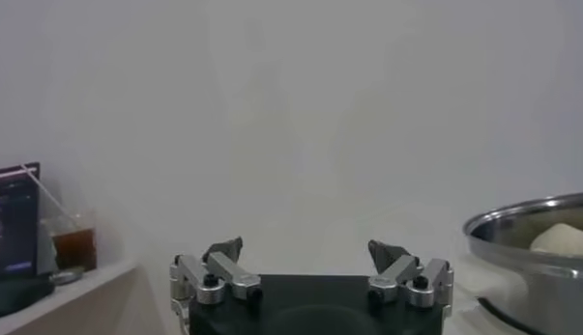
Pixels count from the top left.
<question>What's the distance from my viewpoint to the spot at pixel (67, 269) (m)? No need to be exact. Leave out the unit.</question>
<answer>0.60</answer>
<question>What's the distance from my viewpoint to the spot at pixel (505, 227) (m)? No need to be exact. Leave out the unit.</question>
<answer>0.42</answer>
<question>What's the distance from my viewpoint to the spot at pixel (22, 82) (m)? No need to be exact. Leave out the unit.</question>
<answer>0.71</answer>
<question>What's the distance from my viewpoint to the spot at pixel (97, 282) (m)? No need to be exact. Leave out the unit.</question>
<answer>0.59</answer>
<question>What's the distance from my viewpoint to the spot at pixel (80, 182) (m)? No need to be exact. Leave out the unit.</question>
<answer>0.71</answer>
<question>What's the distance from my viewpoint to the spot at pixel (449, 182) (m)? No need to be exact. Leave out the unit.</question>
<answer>0.65</answer>
